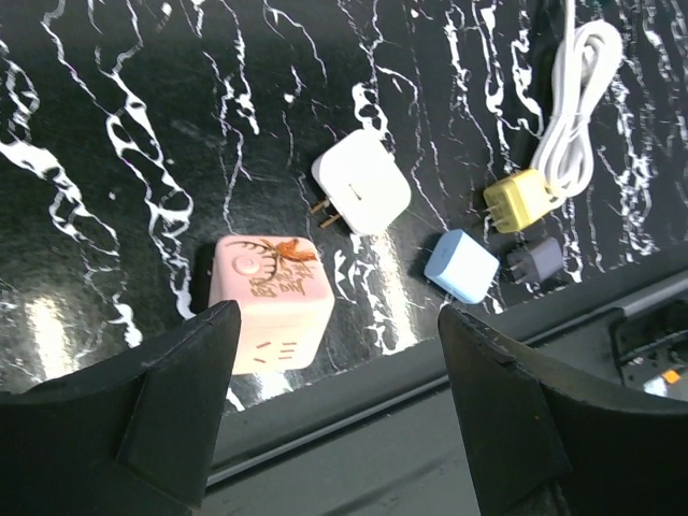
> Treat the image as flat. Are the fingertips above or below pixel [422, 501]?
Above.
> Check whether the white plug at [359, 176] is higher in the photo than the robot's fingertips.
Yes.
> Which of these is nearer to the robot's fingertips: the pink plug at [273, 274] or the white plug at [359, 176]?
The pink plug.
